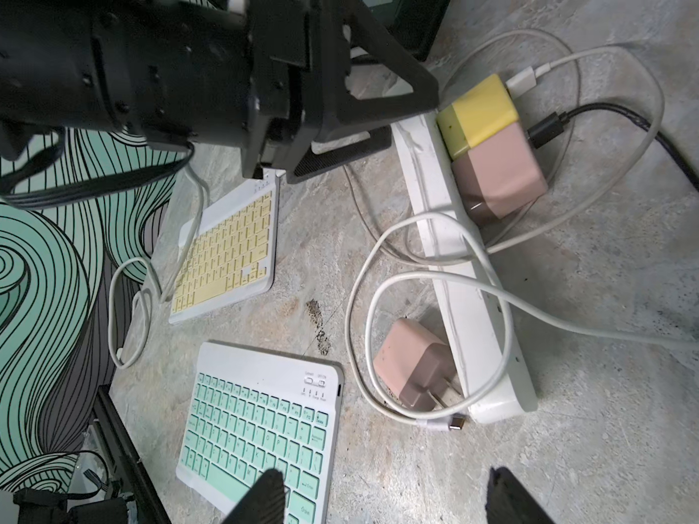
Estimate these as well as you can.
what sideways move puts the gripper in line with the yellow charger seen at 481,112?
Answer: My estimate is 6.3 centimetres right.
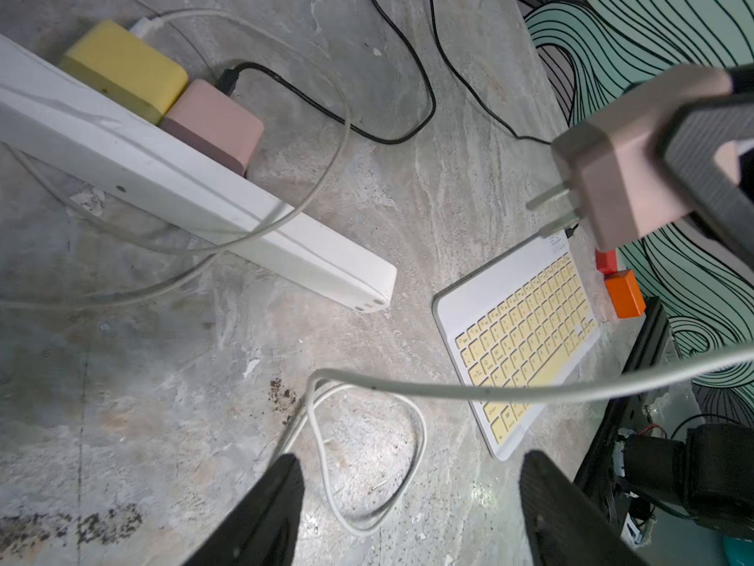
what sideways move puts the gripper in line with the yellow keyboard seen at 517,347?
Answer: My estimate is 10.9 centimetres right.
